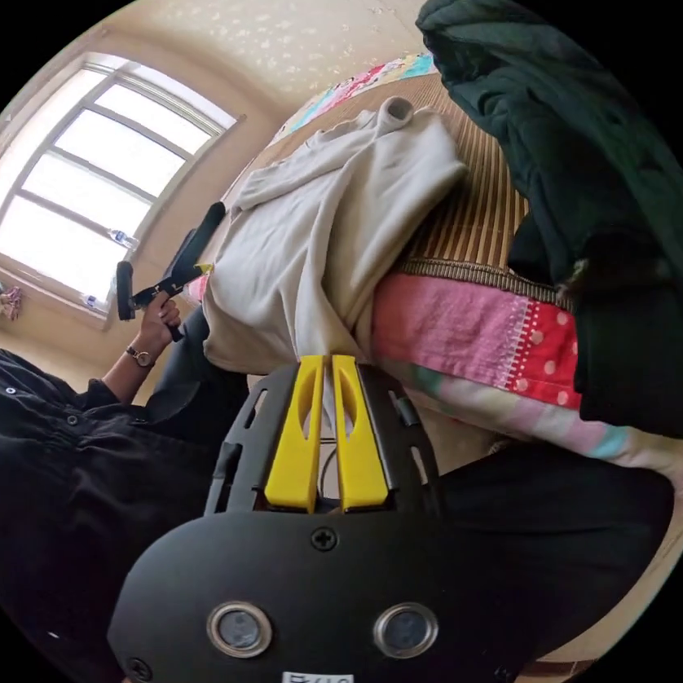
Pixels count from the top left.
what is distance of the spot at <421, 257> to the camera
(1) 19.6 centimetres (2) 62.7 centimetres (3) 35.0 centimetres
1
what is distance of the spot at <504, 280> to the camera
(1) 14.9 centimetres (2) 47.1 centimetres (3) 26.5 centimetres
1
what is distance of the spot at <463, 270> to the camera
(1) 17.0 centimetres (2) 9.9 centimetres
1
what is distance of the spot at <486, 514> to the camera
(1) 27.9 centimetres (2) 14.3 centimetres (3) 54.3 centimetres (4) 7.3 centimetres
2
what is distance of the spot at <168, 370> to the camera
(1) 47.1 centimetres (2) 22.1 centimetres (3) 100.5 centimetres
1
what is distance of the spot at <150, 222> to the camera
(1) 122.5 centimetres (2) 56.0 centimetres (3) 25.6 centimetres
1
